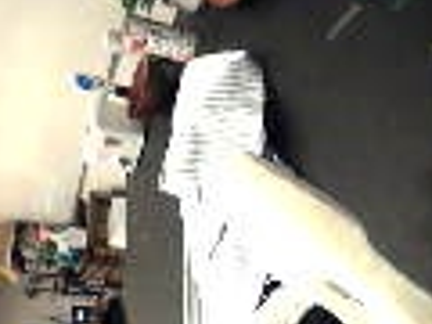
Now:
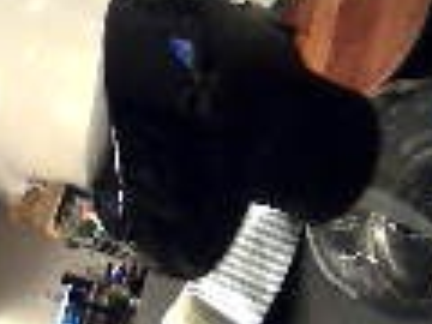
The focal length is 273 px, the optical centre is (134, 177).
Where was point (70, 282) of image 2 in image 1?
out of view
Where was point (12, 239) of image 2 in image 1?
out of view
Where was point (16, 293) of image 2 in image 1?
out of view
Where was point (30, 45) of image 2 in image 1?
out of view
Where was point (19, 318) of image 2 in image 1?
out of view
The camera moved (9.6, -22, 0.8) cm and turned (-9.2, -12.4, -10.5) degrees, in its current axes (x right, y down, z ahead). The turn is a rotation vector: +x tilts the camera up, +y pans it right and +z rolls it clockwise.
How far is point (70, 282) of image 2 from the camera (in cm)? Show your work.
Same point in image 1: out of view, so can't triangulate
Depth ≈ 506.1 cm
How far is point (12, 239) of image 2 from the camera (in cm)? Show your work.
Same point in image 1: out of view, so can't triangulate
Depth ≈ 582.5 cm
